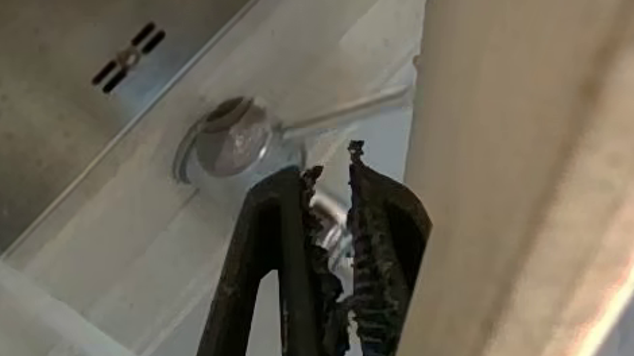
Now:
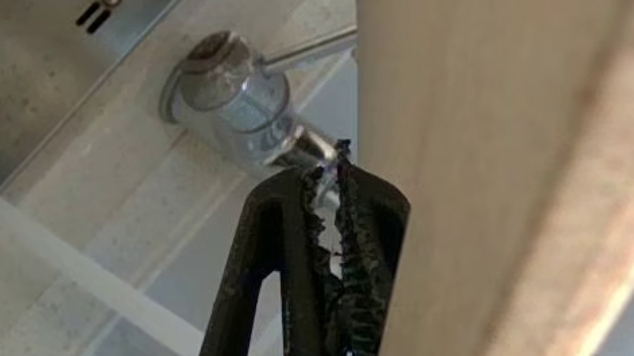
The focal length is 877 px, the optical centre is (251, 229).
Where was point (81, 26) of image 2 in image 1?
[97, 85]
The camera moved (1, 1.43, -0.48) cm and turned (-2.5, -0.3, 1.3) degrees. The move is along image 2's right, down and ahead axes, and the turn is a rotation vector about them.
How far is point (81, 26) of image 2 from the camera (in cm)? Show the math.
Match in image 1: (97, 85)
Lens distortion: small
Corrected for the turn = (97, 85) rotated by (2.5, 0.3, -1.3) degrees = (97, 49)
Shift in y = 49 - 26 = 23 px
Pixels from centre = 49 - 229 = -180 px
Depth = (focal length · move down - pixels from centre · move ahead) / shift = (877 · 1.43 - (-180) · (-0.48)) / 23 = (1254.11 - 86.4) / 23 = 1167.71 / 23 = 50.8 cm
